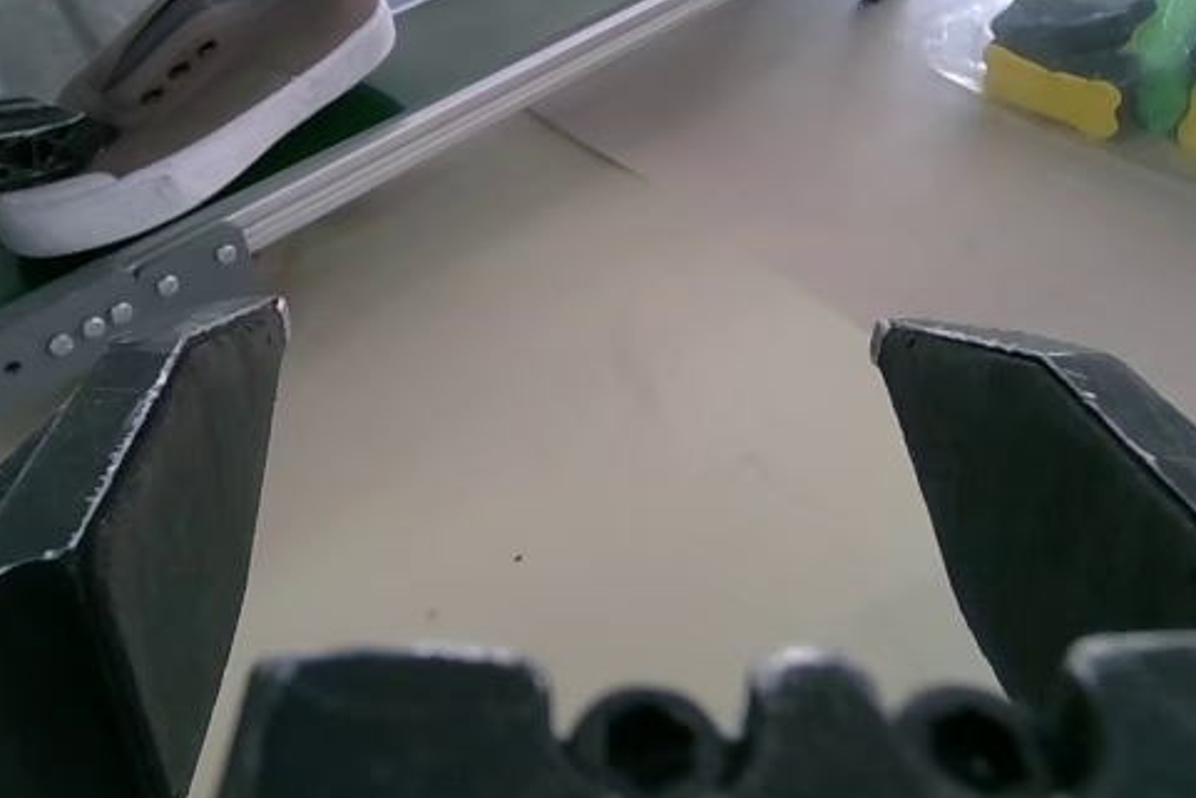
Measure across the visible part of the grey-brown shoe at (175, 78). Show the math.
Real size ≈ 6.3 cm
Opposite edges: (133, 24), (245, 167)
Size in pixels = √((245 - 133)² + (167 - 24)²) = 182 px
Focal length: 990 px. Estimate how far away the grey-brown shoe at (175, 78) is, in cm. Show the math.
Depth = focal length × real size / size in pixels = 990 × 6.3 / 182 = 34.3 cm
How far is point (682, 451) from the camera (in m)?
0.332
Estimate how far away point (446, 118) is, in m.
0.395
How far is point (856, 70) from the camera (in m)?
0.525
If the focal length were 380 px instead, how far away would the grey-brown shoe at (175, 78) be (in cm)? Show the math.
Depth = focal length × real size / size in pixels = 380 × 6.3 / 182 = 13.2 cm
